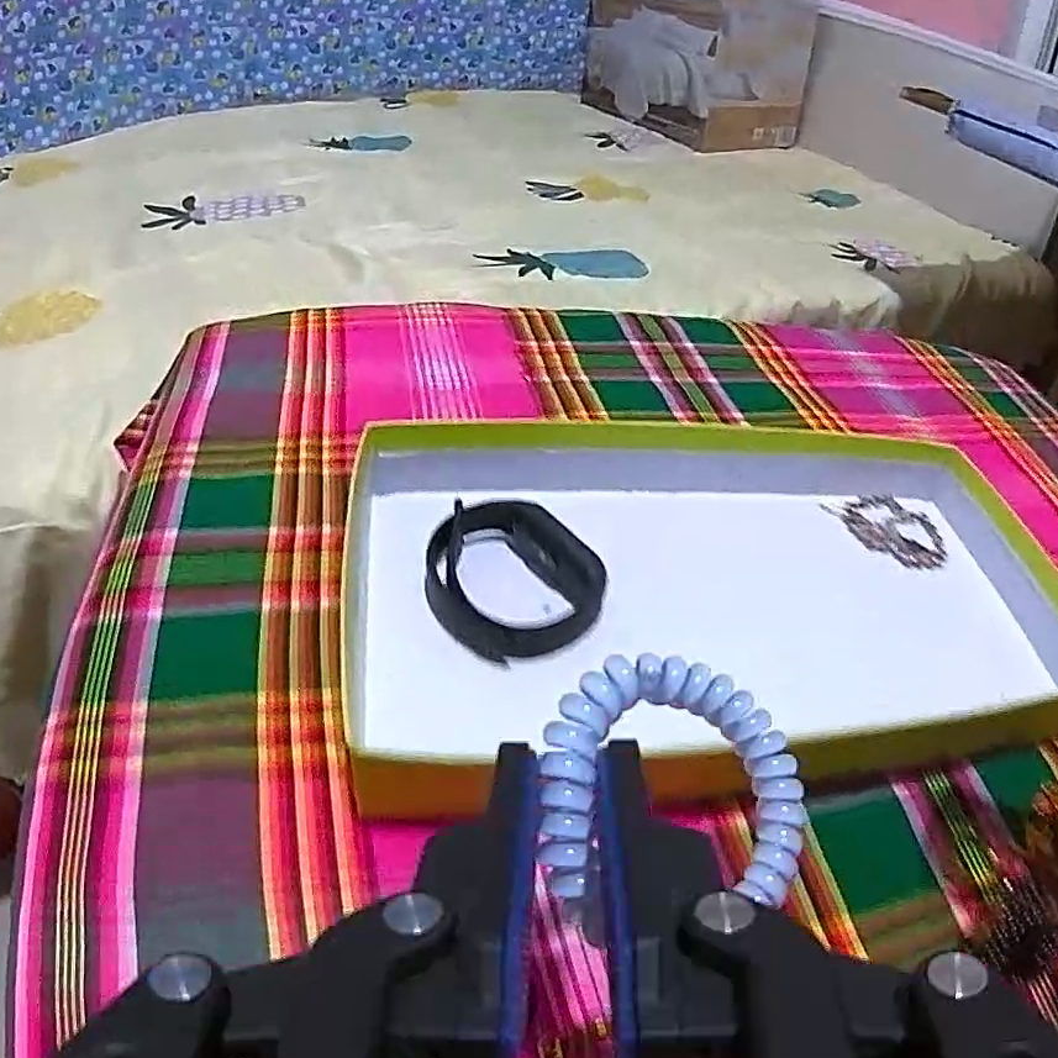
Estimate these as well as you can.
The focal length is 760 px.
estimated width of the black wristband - 63 millimetres
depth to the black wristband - 272 millimetres
